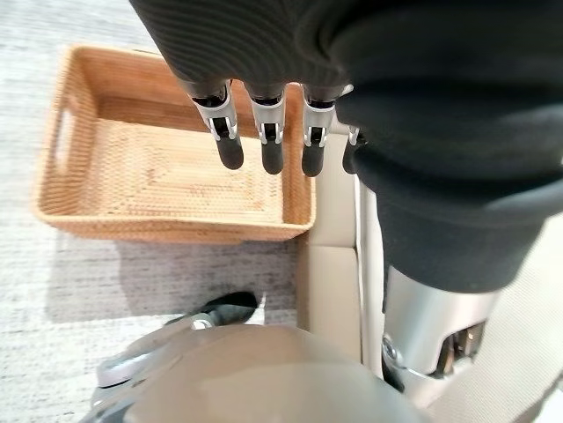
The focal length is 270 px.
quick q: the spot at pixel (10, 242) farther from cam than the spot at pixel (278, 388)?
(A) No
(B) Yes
B

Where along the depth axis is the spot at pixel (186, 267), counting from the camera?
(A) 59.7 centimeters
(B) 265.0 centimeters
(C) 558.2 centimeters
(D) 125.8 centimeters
A

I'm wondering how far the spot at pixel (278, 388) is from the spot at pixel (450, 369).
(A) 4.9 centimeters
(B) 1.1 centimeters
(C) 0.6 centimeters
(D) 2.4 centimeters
A

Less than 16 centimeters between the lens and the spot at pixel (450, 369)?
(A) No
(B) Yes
B

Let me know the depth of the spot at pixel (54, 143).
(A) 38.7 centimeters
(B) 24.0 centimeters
A

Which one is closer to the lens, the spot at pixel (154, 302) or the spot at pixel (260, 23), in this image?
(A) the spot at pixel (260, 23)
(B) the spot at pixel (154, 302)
A

